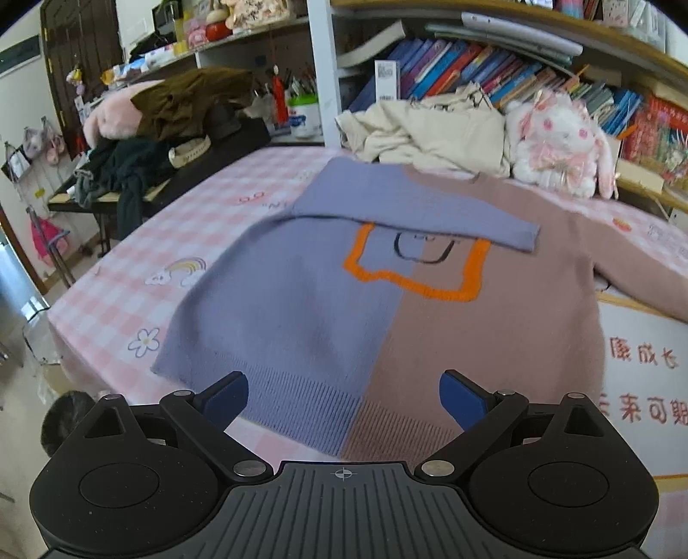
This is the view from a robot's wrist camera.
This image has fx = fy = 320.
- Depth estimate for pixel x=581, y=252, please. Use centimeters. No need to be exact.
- It's 30 cm away.
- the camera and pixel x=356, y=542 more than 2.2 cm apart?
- Yes.
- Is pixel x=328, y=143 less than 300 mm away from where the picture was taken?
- No.
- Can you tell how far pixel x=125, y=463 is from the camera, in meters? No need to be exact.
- 0.05 m, roughly.
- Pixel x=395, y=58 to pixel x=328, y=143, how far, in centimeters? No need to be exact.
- Close to 24 cm.
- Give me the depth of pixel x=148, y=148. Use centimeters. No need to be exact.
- It's 54 cm away.
